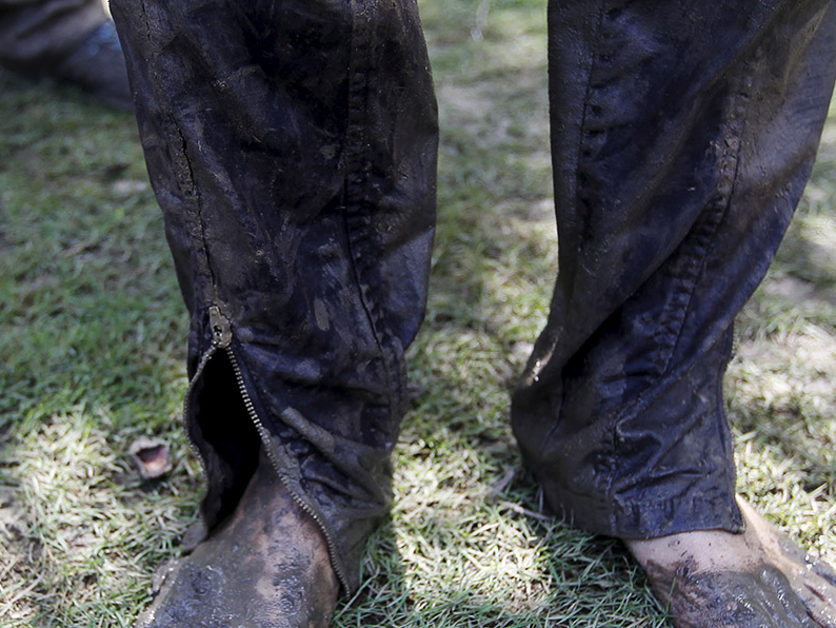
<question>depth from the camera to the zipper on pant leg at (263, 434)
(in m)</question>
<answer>0.558 m</answer>
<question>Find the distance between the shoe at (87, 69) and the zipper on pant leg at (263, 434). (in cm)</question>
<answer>62.1 cm</answer>
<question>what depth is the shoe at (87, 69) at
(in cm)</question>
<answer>106.9 cm</answer>
